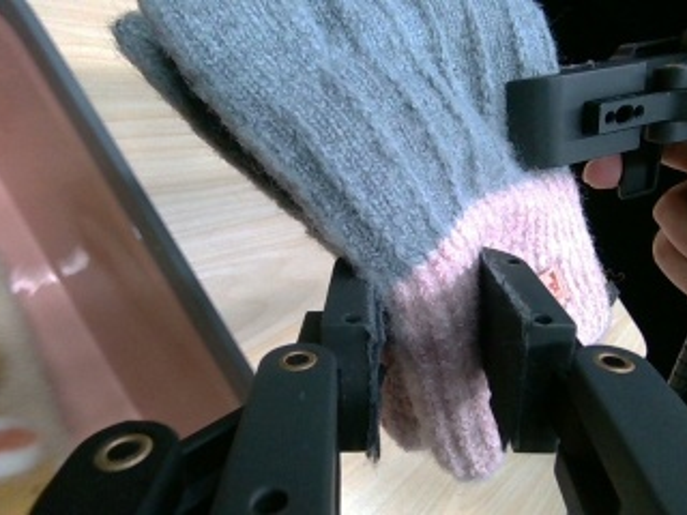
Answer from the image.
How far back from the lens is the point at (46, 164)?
Approx. 8 inches.
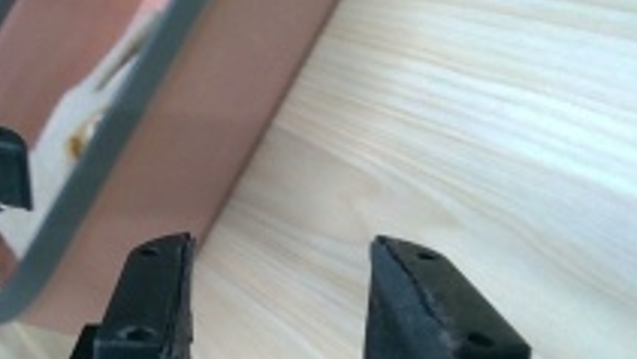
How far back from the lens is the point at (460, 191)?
Approx. 10 inches.
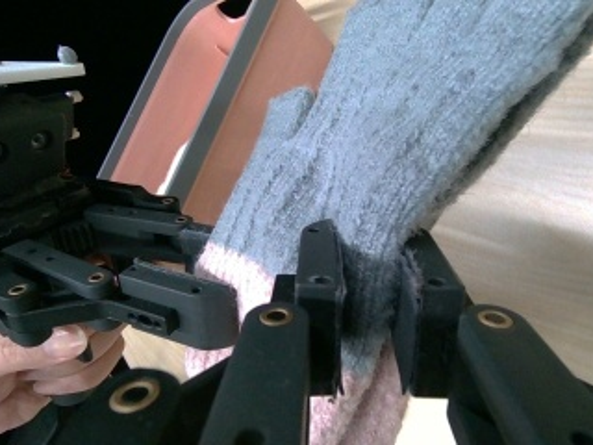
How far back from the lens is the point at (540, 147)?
Approx. 8 inches.
